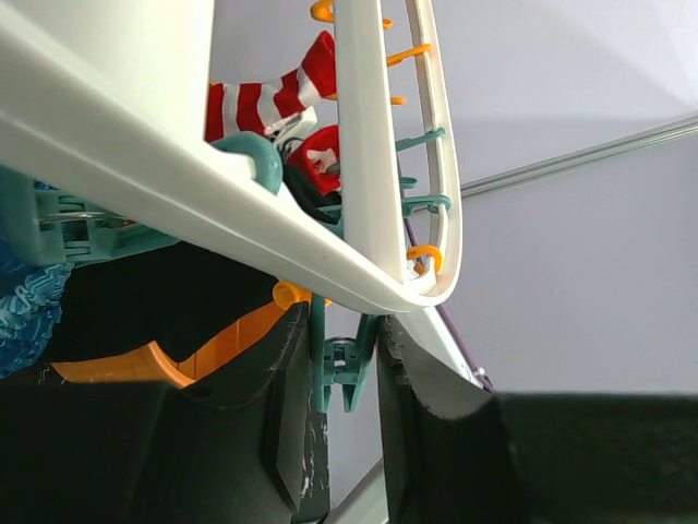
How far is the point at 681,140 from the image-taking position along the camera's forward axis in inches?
38.08

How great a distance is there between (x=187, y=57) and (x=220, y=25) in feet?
2.48

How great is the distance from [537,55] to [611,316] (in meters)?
0.55

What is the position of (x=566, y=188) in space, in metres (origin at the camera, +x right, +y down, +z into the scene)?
(0.524, -0.188, 1.026)

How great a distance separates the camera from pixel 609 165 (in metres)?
1.01

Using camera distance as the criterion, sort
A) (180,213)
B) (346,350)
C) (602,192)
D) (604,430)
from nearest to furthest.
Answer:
(604,430), (180,213), (346,350), (602,192)

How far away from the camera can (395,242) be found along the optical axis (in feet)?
0.38

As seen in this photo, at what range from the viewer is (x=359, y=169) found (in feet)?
0.40

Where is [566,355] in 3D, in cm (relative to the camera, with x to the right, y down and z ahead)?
(45.3, 18.8, 88.6)

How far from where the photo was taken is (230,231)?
76mm

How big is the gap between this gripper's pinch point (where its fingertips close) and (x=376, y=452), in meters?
0.89

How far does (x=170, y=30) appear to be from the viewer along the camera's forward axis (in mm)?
63

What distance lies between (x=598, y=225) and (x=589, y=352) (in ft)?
0.97

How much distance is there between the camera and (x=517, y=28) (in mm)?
745

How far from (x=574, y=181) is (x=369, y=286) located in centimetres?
108.5

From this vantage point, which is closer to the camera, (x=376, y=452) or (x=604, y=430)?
(x=604, y=430)

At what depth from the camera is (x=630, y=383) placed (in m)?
0.83

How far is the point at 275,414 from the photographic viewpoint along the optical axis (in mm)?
74

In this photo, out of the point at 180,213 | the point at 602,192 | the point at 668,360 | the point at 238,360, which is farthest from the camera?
the point at 602,192

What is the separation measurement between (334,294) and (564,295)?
0.96m

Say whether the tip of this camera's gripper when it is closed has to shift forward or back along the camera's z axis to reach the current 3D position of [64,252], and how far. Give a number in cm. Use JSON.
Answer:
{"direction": "back", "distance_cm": 2.6}

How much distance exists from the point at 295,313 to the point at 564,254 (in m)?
0.97

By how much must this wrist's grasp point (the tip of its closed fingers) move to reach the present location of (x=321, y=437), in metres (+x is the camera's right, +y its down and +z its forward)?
(-0.062, 0.347, 0.758)

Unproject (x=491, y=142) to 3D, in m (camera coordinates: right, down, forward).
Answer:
(0.326, -0.286, 0.982)

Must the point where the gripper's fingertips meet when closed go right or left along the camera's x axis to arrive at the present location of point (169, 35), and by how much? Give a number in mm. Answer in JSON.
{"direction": "left", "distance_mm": 25}

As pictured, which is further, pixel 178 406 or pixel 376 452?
pixel 376 452
